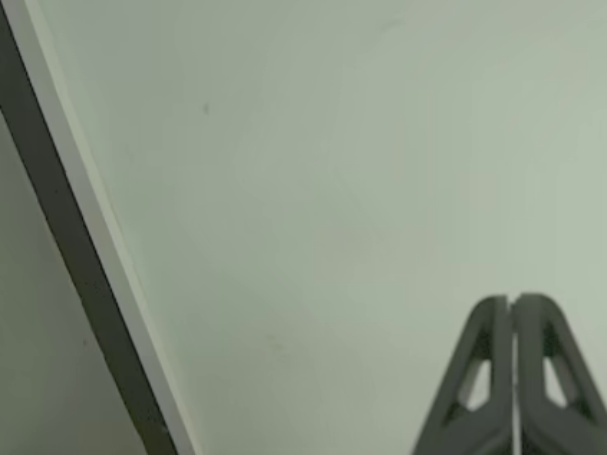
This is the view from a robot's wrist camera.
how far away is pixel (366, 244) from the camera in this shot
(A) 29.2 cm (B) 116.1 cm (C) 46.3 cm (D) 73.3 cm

D

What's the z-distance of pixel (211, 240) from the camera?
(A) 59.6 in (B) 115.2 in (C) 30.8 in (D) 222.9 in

C

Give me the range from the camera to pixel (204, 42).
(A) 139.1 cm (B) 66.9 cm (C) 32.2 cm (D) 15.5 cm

B

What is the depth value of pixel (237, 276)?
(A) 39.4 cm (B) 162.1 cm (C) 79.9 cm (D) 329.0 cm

C

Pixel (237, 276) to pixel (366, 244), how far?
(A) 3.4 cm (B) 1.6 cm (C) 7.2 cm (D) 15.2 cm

D

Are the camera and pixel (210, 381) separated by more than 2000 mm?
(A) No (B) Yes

A

